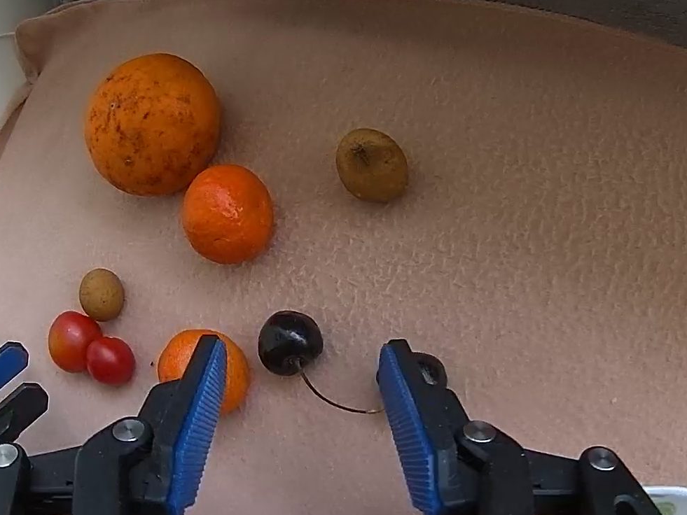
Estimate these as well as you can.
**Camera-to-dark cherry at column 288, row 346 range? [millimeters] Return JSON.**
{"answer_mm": 155}

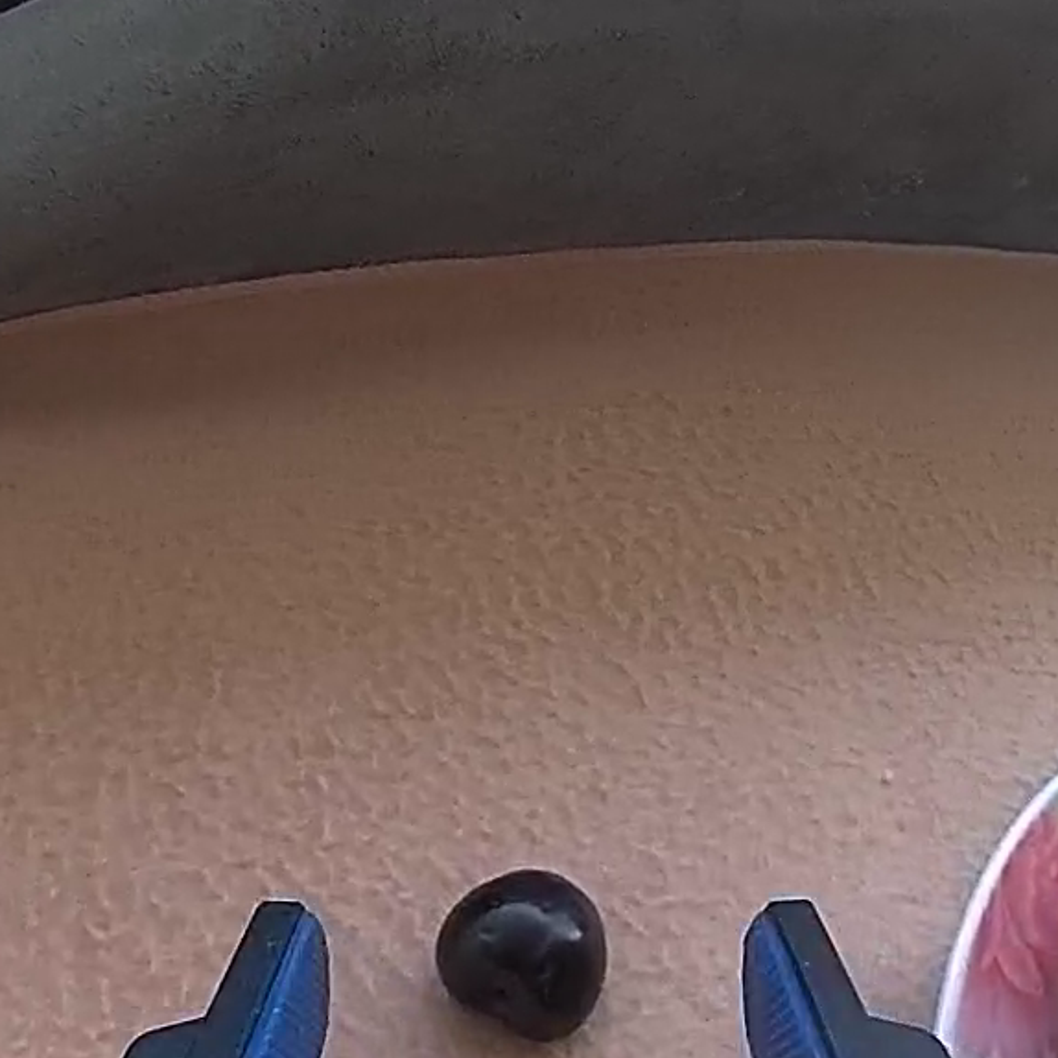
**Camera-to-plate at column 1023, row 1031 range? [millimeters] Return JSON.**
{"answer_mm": 142}

